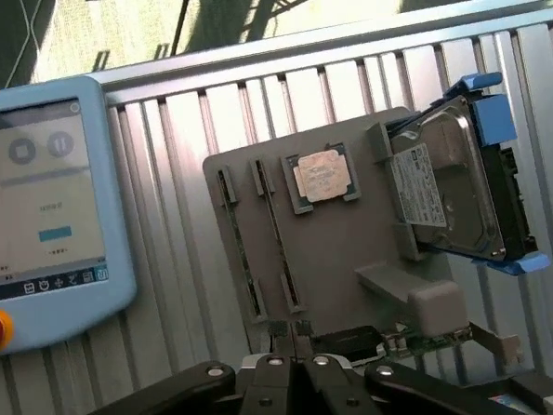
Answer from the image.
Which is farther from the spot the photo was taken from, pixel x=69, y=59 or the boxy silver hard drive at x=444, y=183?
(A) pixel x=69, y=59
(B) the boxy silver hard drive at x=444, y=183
(A) pixel x=69, y=59
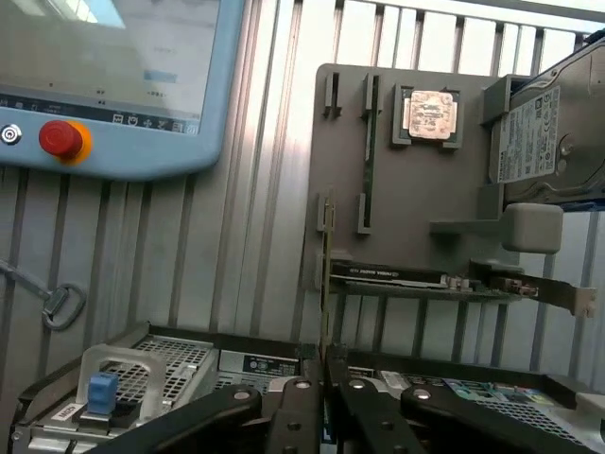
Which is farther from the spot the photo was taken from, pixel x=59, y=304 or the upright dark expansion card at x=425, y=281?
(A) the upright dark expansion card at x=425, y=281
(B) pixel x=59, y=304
(B) pixel x=59, y=304
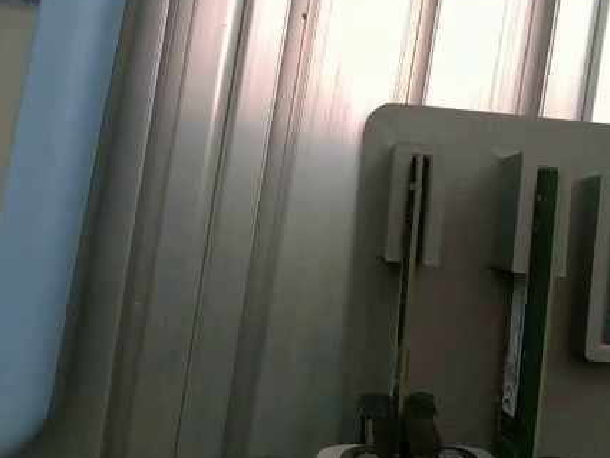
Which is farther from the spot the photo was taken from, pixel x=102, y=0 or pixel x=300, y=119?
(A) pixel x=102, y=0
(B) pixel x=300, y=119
(B) pixel x=300, y=119
